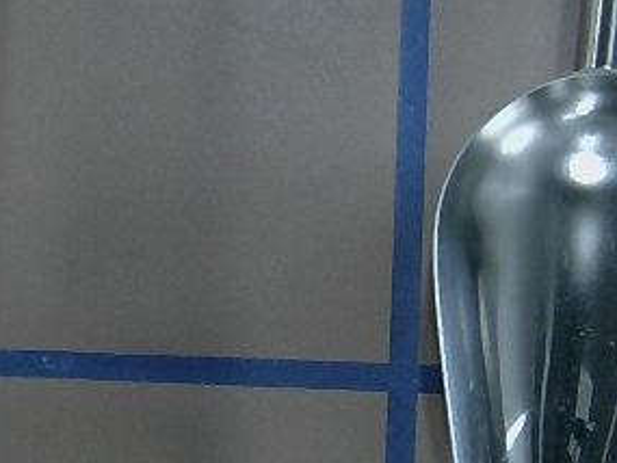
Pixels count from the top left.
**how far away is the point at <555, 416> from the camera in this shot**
33 cm or so.

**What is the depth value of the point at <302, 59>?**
37 cm or so.

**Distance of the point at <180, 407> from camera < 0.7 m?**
Yes.

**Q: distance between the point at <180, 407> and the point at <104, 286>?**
Straight line: 5 cm.

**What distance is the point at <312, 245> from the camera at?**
Its depth is about 36 cm.

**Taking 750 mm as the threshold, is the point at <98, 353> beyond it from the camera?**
No.

